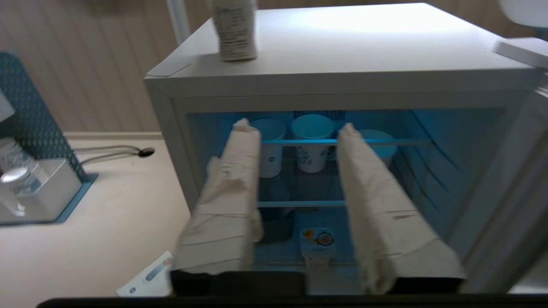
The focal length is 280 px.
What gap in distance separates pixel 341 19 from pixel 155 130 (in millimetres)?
827

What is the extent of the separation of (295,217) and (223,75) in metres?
0.393

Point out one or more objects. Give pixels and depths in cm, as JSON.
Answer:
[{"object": "cup", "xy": [317, 248], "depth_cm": 50.1}]

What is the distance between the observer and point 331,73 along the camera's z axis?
0.242m

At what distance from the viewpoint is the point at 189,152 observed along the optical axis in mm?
319

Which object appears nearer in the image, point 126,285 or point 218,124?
point 218,124

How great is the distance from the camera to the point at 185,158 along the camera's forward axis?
0.323 metres

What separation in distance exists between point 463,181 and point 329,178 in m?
0.219

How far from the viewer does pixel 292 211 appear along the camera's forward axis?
552mm

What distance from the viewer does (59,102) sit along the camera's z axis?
0.975 m

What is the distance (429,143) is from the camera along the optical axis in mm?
360

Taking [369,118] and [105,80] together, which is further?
[105,80]

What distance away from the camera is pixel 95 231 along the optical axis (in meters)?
0.688

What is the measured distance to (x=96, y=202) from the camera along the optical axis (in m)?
0.766

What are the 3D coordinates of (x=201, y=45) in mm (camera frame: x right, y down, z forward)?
(-85, -128, 326)

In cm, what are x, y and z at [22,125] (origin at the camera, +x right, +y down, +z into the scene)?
(-65.2, -7.8, 71.9)

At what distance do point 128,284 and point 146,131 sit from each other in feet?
1.947

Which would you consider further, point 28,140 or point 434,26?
point 28,140
